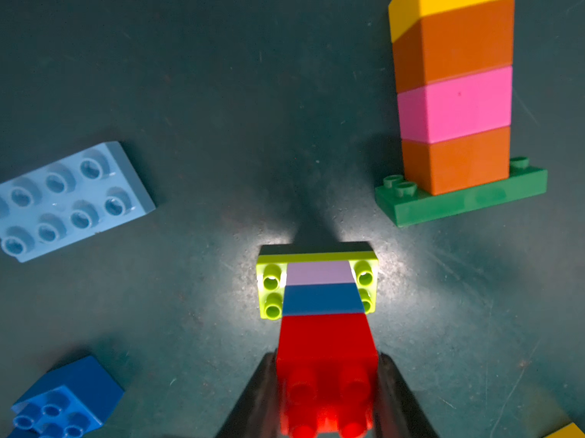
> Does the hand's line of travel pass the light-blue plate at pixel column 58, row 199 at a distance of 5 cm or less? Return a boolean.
false
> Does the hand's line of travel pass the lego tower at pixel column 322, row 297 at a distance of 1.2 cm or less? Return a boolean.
false
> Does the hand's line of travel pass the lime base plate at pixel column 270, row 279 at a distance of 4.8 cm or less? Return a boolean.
true
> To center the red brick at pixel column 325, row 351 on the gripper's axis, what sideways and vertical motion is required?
0.1 cm to the left, 2.6 cm up
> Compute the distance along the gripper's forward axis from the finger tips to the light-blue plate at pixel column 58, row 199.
about 2.9 cm
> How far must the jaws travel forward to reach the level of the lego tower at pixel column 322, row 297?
about 1.0 cm
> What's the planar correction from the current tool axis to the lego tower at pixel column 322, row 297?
0.2 cm to the left, 2.4 cm up
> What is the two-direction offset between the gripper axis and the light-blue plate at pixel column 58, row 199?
10.2 cm to the left, 5.2 cm up
